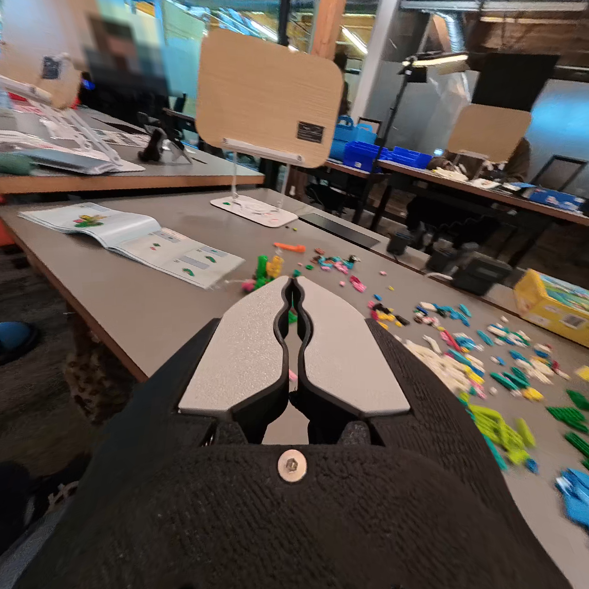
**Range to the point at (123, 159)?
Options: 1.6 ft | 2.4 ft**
2.4 ft

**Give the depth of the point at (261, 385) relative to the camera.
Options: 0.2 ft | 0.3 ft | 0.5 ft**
0.2 ft

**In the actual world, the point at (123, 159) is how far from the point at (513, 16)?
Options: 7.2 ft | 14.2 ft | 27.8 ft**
14.2 ft

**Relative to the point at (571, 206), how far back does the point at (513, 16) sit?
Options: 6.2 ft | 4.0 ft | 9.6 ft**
4.0 ft

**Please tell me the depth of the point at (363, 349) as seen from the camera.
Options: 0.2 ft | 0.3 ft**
0.3 ft

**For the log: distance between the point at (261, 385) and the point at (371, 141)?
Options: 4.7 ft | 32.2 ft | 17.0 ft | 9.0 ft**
9.0 ft

